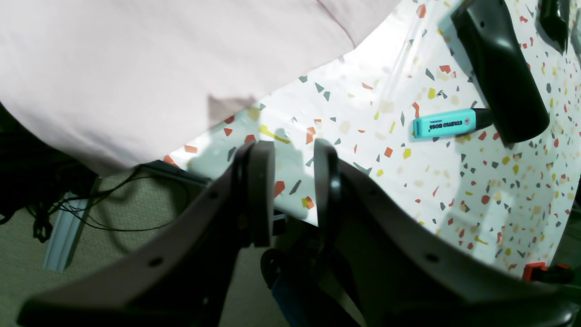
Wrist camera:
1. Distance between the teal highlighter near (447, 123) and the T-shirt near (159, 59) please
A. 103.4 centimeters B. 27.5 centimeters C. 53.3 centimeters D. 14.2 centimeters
B
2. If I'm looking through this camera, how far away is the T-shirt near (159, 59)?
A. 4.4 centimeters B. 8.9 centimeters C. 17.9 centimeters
C
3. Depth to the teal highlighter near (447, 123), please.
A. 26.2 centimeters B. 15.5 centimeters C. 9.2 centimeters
A
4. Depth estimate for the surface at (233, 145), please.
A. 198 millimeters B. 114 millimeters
A
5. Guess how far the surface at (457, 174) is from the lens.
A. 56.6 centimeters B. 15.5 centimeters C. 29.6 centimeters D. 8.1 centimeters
C
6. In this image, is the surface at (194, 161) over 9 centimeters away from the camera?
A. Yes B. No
A
